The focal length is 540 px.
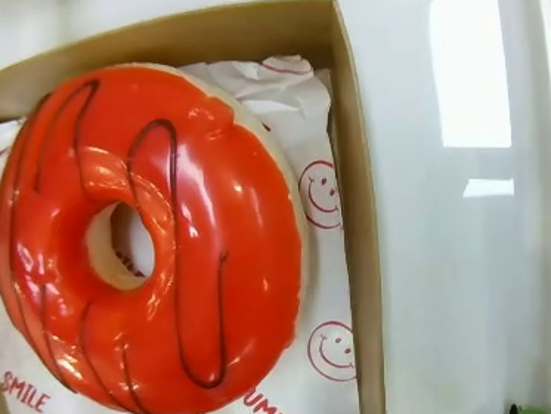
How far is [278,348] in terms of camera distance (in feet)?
0.40

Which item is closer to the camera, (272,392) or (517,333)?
(517,333)

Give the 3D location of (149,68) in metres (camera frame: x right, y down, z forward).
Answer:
(-0.031, -0.034, 0.126)

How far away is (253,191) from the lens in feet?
0.39

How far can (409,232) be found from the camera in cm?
14.0

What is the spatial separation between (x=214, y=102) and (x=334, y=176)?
0.04 m

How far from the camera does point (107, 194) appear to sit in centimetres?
12.4

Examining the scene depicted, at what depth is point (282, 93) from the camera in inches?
5.40

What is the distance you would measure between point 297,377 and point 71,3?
14.4cm

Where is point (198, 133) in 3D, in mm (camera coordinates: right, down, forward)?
(-17, -16, 117)

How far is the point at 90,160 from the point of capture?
0.12m

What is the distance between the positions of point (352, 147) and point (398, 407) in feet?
0.25

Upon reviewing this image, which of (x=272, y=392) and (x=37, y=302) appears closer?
(x=37, y=302)

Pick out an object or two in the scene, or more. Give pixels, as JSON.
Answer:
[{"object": "red donut", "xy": [151, 240]}]

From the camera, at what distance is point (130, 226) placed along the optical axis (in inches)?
6.06

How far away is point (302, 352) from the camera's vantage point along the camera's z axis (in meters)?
0.15
